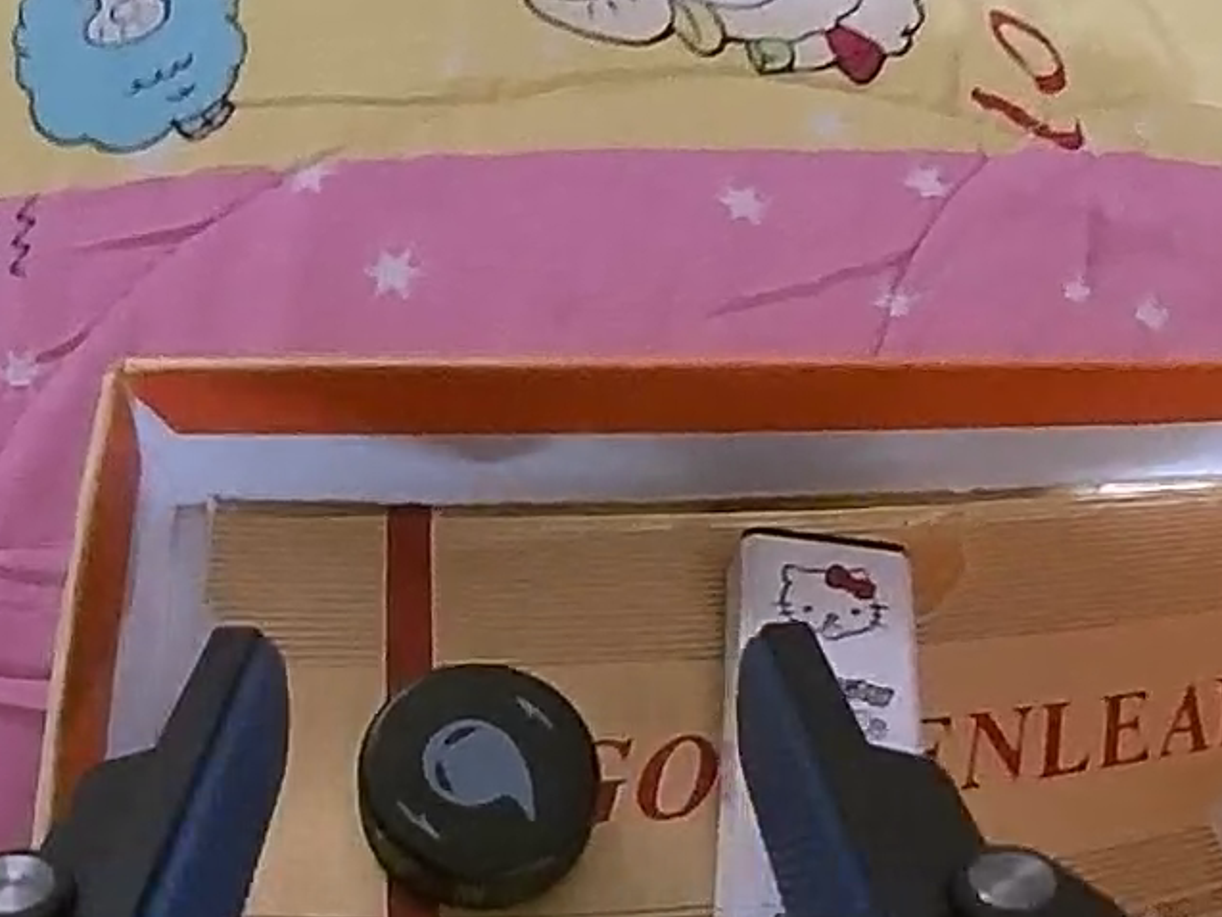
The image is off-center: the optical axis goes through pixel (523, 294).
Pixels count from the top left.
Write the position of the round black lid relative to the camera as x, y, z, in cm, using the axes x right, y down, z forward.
(-0.6, 4.8, 13.5)

